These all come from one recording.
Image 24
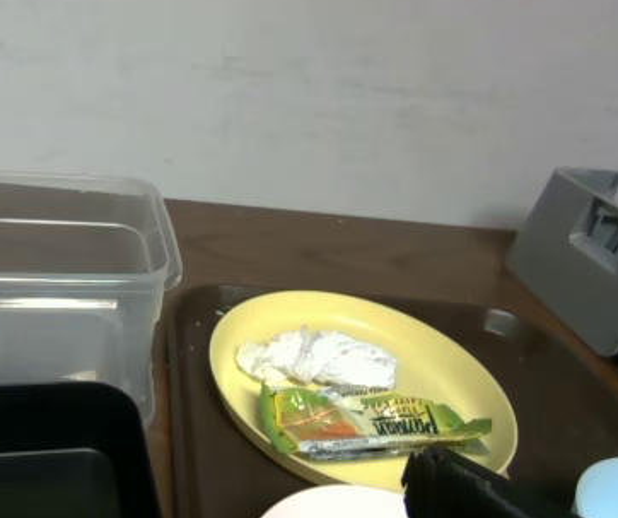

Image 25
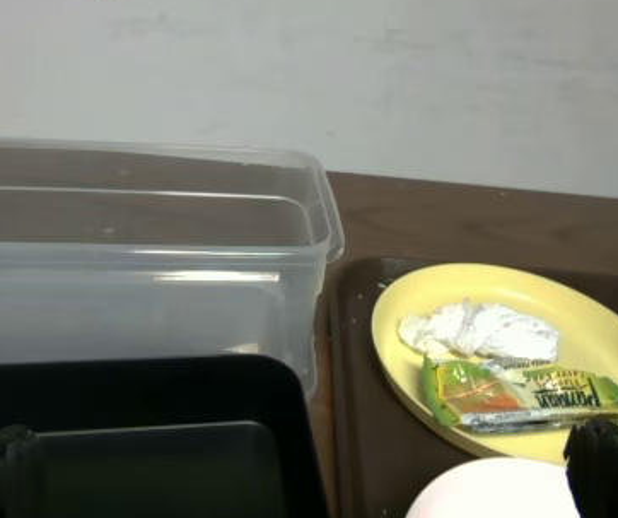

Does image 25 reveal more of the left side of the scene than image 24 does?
Yes.
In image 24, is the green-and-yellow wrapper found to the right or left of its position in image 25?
Left.
